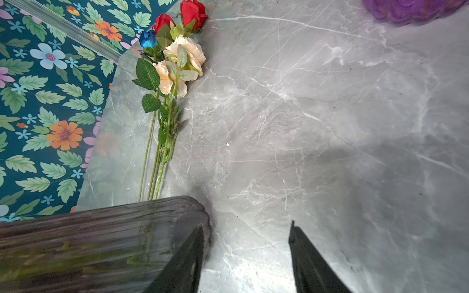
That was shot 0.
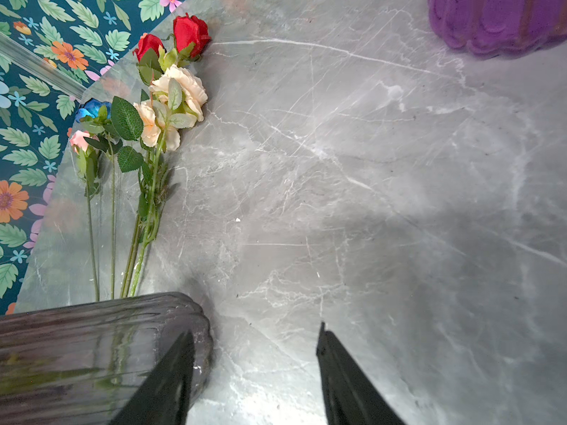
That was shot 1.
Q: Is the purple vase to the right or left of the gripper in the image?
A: Right.
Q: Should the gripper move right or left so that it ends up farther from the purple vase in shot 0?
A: Left.
